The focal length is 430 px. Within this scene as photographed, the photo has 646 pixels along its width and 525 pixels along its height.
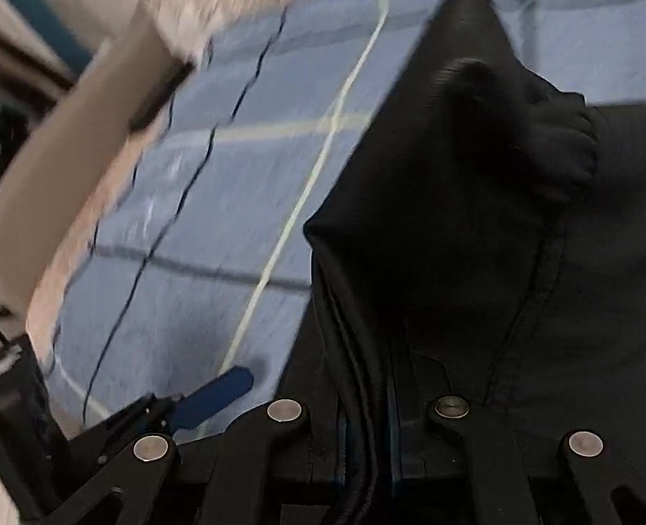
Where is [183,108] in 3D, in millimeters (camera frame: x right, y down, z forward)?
(-201, -212, 567)

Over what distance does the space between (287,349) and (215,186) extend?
213 millimetres

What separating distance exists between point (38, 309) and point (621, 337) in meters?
0.704

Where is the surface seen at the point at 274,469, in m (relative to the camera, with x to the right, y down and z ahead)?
(-0.009, 0.038, 0.074)

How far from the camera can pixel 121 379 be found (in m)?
0.367

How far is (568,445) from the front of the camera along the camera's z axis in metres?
0.070

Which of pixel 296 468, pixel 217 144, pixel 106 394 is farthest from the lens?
pixel 217 144

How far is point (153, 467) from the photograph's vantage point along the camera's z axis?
7.1 centimetres

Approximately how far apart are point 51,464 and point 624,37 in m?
0.473

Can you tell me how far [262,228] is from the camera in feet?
1.204

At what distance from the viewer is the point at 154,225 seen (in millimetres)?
458

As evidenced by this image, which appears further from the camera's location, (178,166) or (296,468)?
(178,166)

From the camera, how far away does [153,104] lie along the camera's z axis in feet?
2.227

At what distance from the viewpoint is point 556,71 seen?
28.8 cm

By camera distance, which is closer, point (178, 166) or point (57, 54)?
point (178, 166)

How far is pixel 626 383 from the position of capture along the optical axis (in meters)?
0.165

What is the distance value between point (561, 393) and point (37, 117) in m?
1.341

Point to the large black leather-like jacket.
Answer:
(510, 250)
